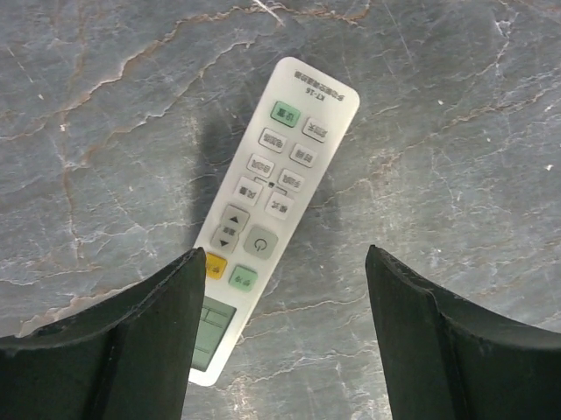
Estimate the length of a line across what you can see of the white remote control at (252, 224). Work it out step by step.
Real span ≈ 3.4 cm
Endpoints: (212, 204), (287, 242)
Span in the image = √((287 − 212)² + (242 − 204)²) = 84 px
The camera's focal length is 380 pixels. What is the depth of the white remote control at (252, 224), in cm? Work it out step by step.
Depth = focal length × real span ÷ span in the image = 380 × 3.4 ÷ 84 = 15.4 cm
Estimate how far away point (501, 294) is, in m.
0.194
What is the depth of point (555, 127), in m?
0.171
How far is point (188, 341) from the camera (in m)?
0.124
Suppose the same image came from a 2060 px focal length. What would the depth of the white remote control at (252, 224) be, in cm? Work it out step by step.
Depth = focal length × real span ÷ span in the image = 2060 × 3.4 ÷ 84 = 83.4 cm
